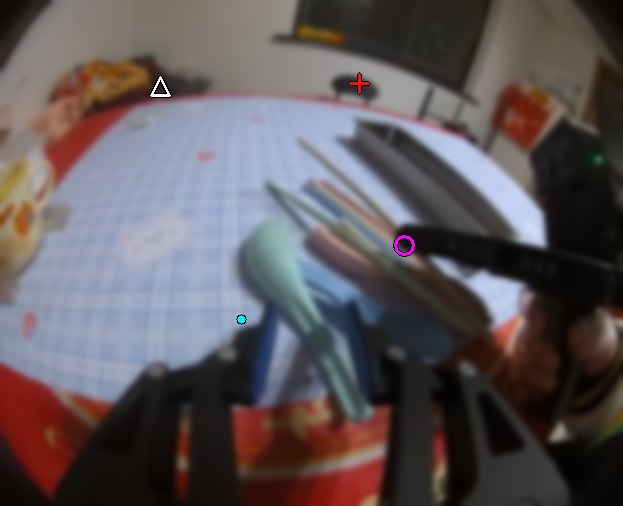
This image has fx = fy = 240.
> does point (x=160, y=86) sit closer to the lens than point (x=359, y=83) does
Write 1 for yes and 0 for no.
1
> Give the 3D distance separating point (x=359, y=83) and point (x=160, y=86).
roughly 92.7 centimeters
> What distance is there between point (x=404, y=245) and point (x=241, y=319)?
roughly 11.5 centimeters
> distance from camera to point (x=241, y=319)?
roughly 14.1 centimeters
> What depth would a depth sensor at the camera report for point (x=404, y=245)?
roughly 15.1 centimeters
